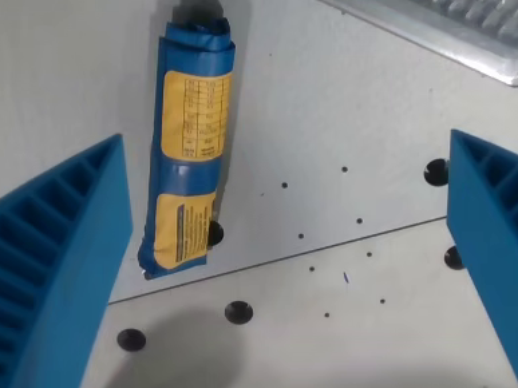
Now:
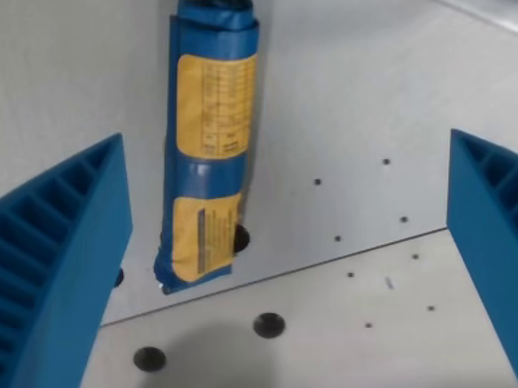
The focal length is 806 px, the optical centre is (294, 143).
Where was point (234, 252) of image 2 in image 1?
[209, 244]
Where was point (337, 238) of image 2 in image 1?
[301, 236]
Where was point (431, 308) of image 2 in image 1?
[383, 301]
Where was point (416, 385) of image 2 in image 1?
[370, 371]
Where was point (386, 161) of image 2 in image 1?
[344, 168]
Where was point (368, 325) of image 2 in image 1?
[327, 315]
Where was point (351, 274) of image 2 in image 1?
[312, 269]
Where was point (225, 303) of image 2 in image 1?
[200, 291]
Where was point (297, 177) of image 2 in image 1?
[266, 180]
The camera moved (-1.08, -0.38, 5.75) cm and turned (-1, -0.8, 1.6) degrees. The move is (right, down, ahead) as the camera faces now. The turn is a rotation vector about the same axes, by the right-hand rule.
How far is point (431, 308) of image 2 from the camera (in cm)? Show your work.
In image 1: (383, 301)
Lens distortion: small
Without the rotation = (383, 301) rotated by (1, 0.8, -1.6) degrees = (398, 284)
Shift in x = 398 - 431 = -33 px
Pixels from centre = 398 - 294 = 104 px
Depth = (focal length × move right - pixels from centre × move ahead) / shift = (806 × (-1.08) - 104 × 5.75) / (-33) = (-870.48 - 598) / (-33) = -1468.48 / (-33) = 44.5 cm
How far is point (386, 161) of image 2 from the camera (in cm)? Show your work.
In image 1: (344, 168)
Lens distortion: small
Without the rotation = (344, 168) rotated by (1, 0.8, -1.6) degrees = (356, 152)
Shift in x = 356 - 386 = -30 px
Pixels from centre = 356 - 294 = 62 px
Depth = (focal length × move right - pixels from centre × move ahead) / shift = (806 × (-1.08) - 62 × 5.75) / (-30) = (-870.48 - 356.5) / (-30) = -1226.98 / (-30) = 40.9 cm
